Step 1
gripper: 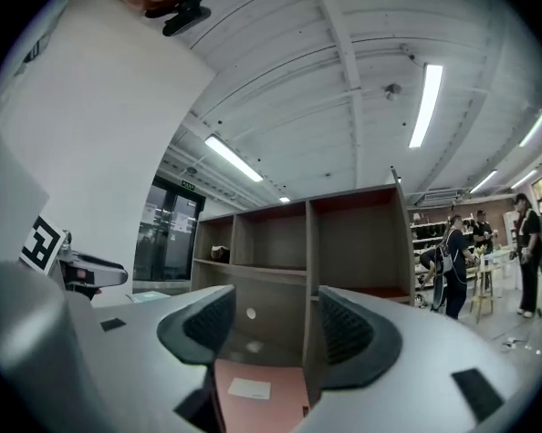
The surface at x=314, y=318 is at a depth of 0.34 m.
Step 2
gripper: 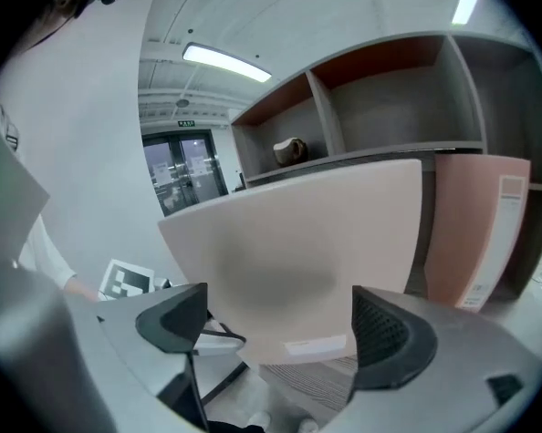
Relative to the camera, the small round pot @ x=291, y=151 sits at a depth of 0.35 m.
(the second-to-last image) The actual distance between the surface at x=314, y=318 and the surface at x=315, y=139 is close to 2.43 m.
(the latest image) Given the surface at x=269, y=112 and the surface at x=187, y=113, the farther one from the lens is the surface at x=187, y=113.
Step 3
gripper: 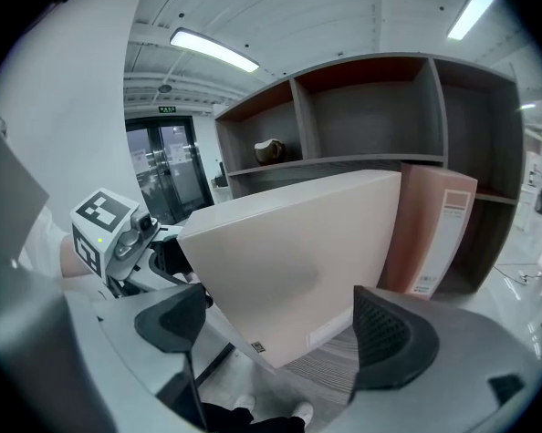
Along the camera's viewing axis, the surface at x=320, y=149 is 0.41 m out.
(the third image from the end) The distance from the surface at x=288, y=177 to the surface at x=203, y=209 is 2.61 m.
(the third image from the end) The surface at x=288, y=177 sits 3.19 m from the camera.
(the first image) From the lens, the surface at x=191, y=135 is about 2.03 m away.
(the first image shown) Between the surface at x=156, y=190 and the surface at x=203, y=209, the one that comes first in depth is the surface at x=156, y=190.
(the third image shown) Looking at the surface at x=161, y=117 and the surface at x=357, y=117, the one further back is the surface at x=161, y=117.
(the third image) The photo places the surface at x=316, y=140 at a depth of 0.37 m.
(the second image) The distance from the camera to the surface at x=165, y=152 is 2.45 m.
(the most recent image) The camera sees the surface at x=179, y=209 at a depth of 2.89 m.
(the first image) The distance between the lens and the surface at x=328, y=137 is 1.98 m.
